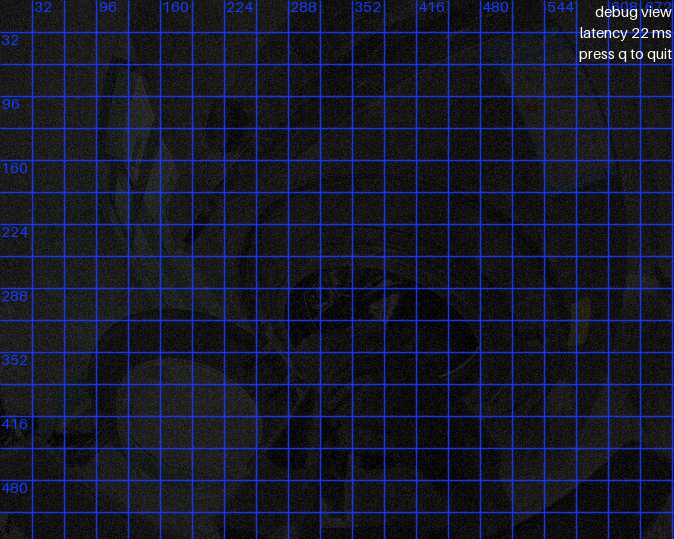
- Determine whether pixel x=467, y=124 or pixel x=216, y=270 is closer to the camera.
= pixel x=467, y=124
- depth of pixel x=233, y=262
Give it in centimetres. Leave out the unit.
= 31.3
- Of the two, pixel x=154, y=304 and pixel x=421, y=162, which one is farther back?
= pixel x=154, y=304
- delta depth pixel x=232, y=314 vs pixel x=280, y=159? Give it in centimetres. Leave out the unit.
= 21.7
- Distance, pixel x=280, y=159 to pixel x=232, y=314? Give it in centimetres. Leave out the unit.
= 33.2
